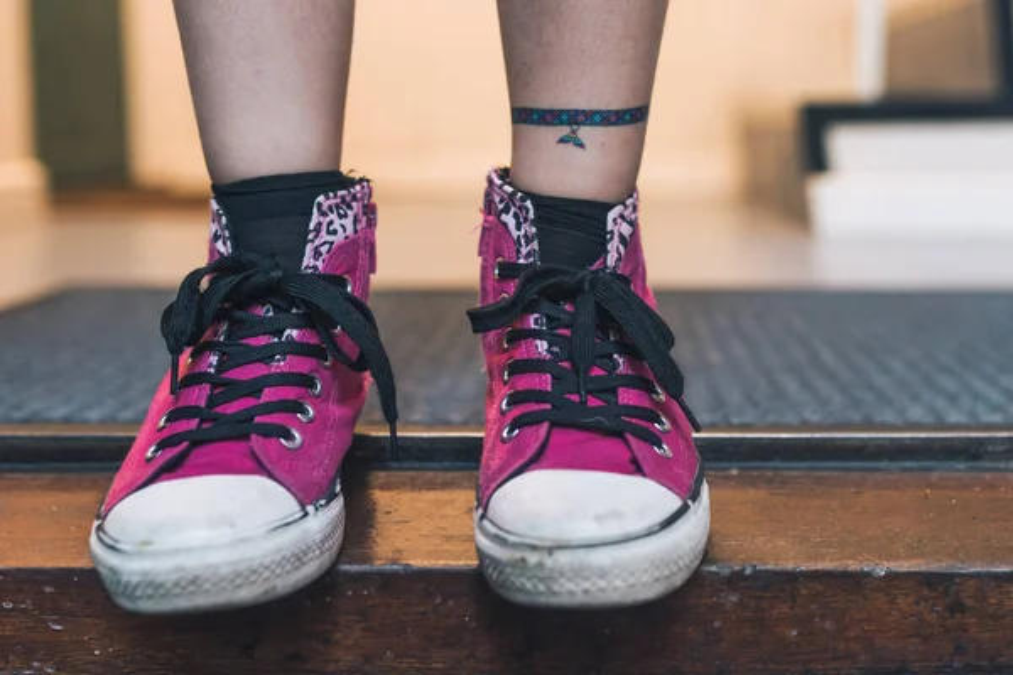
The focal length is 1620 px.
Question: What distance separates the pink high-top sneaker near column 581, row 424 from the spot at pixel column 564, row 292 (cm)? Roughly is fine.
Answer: 6 cm

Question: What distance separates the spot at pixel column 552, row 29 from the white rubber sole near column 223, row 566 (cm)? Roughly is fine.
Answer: 27 cm

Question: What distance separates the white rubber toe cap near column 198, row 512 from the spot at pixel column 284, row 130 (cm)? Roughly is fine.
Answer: 18 cm

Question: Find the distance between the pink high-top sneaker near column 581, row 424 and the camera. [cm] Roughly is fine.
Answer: 66 cm

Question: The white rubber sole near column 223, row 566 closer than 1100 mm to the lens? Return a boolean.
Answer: true

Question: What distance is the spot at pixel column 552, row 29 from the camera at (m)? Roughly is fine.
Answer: 0.70 m

